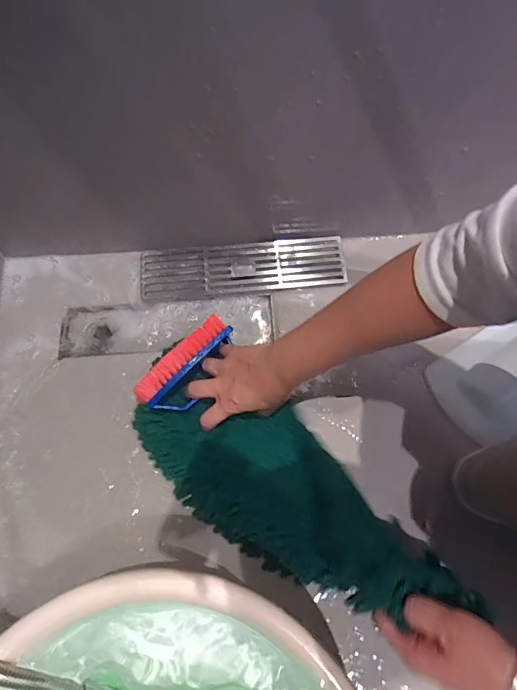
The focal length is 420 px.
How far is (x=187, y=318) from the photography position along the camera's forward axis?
1.988 feet

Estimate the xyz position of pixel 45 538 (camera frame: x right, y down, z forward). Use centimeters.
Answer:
(-24.9, 22.5, 48.7)

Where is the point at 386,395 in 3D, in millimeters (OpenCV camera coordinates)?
(169, 66, 551)

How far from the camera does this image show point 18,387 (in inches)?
21.92

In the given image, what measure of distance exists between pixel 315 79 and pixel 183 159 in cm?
16.8

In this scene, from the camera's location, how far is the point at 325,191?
53.9 centimetres

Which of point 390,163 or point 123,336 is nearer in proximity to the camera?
point 390,163

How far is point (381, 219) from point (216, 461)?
39.9cm

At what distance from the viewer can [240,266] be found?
2.006ft

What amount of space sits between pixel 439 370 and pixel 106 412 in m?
0.445

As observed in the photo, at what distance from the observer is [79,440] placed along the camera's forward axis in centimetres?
53.6

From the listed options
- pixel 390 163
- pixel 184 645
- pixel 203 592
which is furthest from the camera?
pixel 390 163

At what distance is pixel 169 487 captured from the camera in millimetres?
506

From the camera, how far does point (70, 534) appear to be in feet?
1.601

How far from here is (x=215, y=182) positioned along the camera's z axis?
1.689ft

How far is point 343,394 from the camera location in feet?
1.807

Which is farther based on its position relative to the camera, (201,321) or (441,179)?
(201,321)

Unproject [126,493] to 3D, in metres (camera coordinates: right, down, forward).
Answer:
(-0.160, 0.180, 0.504)

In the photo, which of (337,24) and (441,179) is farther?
(441,179)

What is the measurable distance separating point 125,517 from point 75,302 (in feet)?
1.016

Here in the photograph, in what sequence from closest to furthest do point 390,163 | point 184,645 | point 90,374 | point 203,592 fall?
point 203,592 → point 184,645 → point 390,163 → point 90,374

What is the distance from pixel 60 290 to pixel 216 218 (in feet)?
0.831

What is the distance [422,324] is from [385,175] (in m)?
0.264
